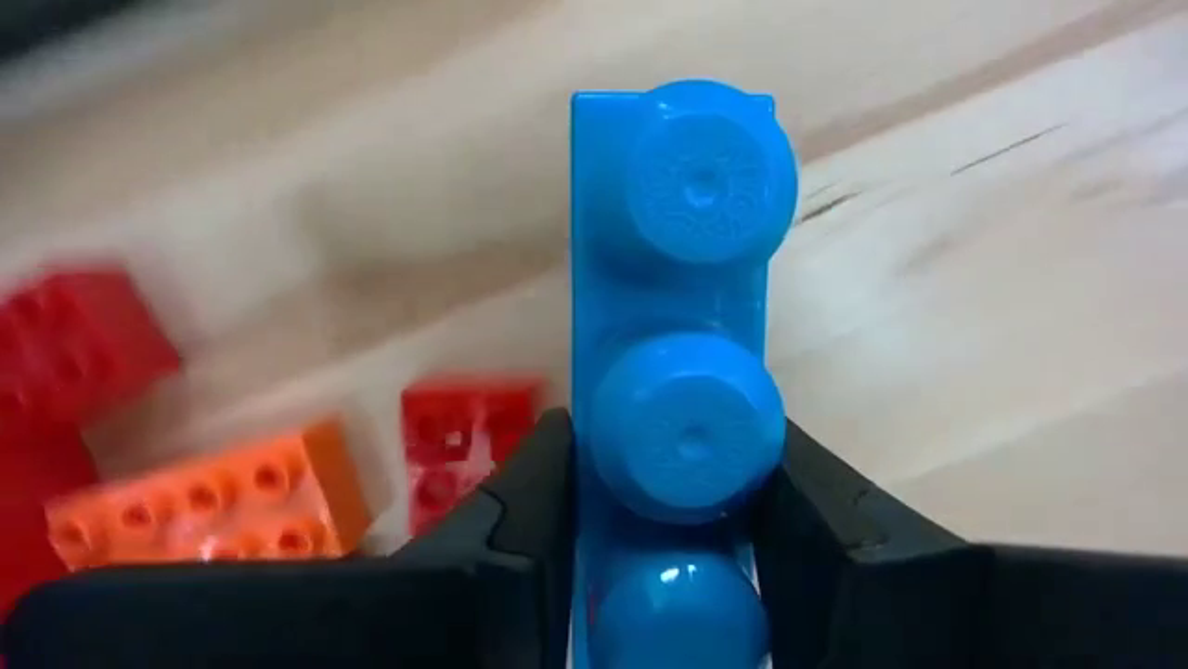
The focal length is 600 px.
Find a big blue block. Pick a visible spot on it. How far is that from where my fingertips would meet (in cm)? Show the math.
Where the fingertips would meet: at (653, 445), depth ≈ 11.0 cm
Big blue block: at (682, 151), depth ≈ 7.2 cm
Ahead = object depth − fingertip depth = 7.2 − 11.0 = -3.8 cm
Right of the fingertips ≈ 0.0 cm
Down from the fingertips ≈ -4.1 cm
Straight-line distance = √(ahead² + right² + down²) = √((-3.8)² + 0.0² + (-4.1)²) = 5.6 cm
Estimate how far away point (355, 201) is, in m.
0.151
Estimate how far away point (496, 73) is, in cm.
14.8
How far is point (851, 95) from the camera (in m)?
0.149
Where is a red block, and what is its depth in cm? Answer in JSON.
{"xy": [88, 352], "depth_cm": 13.6}
